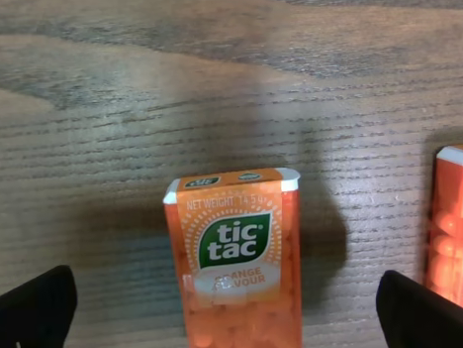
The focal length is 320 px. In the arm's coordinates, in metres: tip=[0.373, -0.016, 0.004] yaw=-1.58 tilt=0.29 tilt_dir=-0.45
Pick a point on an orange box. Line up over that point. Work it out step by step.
Orange box: at (236, 238)
Where the gripper would land: (220, 289)
Error right in the image ≈ 0.005 m
Error up in the image ≈ 0.016 m
Image right, in the arm's axes = (cos(yaw), sin(yaw)) = (cos(-1.58), sin(-1.58)) = (-0.009, -1.000)
Image up, in the arm's axes = (-sin(yaw), cos(yaw)) = (1.000, -0.009)
Move = error right * image right + error up * image up = 0.005 * (-0.009, -1.000) + 0.016 * (1.000, -0.009) = (0.016, -0.005) m
New position = tip + move = (0.373, -0.016) + (0.016, -0.005) = (0.389, -0.021) m
Distance to move = sqrt(0.016^2 + (-0.005)^2) = 0.017 m
Lined up already (within 0.02 m)? 0.017 < 0.02, so yes
